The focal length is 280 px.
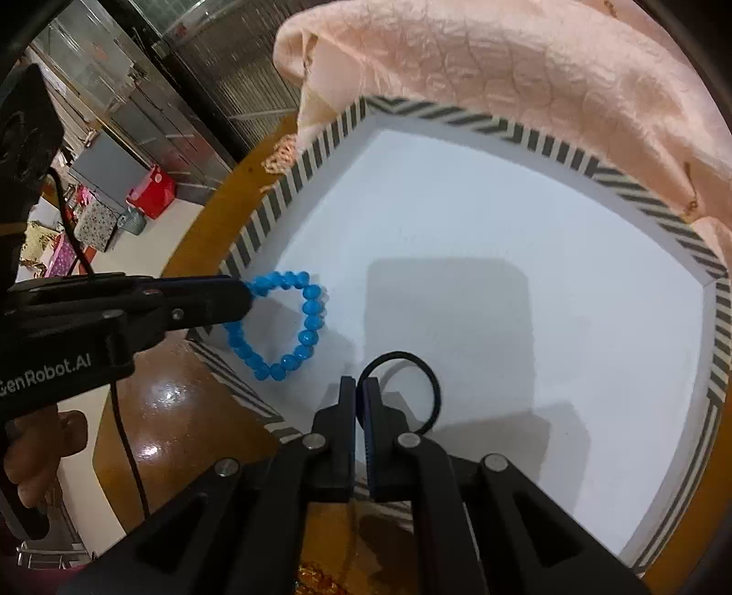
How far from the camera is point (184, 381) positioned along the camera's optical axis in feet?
0.631

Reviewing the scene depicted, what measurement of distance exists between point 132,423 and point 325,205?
27.8 centimetres

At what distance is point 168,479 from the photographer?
0.169 meters

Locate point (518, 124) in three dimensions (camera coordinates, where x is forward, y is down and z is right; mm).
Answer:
(126, -121, 105)

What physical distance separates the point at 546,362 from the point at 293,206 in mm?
186

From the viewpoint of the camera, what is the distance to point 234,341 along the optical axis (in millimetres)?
150

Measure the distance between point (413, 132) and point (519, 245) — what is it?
124 millimetres

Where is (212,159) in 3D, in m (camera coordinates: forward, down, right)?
(1.128, -0.769, -0.715)

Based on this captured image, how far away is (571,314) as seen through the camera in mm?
122

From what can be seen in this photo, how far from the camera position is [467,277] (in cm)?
14.7

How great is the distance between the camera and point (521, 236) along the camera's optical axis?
0.143 m

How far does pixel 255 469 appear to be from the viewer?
0.069 meters

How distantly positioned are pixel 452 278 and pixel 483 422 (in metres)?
0.080

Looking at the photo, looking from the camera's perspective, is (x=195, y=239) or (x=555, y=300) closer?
(x=555, y=300)

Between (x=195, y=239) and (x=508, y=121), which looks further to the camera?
(x=195, y=239)

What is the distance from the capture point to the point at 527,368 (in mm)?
124

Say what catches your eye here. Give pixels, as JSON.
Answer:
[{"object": "thin black hair tie", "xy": [412, 389]}, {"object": "blue bead bracelet", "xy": [293, 330]}, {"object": "pink fringed cloth", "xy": [526, 69]}]

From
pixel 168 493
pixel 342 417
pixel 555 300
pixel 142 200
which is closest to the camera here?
pixel 342 417
